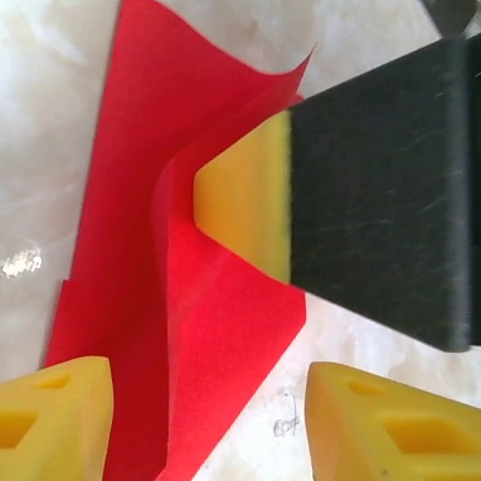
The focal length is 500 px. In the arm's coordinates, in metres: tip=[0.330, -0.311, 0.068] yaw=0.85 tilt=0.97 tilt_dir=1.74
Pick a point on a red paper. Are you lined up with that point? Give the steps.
Red paper: pixel (192, 326)
Going straight down, the gripper lands at: (76, 364)
Gap right in the picture ≈ 0.038 m
Gap up in the picture ≈ 0.010 m
Picture right, in the arm's axes = (cos(yaw), sin(yaw)) = (cos(0.85), sin(0.85)) = (0.660, 0.751)
Picture up, in the arm's axes = (-sin(yaw), cos(yaw)) = (-0.751, 0.660)
Move = gap right × picture right + gap up × picture up = 0.038 × (0.660, 0.751) + 0.010 × (-0.751, 0.660) = (0.018, 0.035) m
Target = tip + move = (0.330, -0.311) + (0.018, 0.035) = (0.348, -0.276) m
Distance to move = √(0.018² + 0.035²) = 0.039 m
Lined up (within 0.02 m)? 0.039 ≥ 0.02, so no
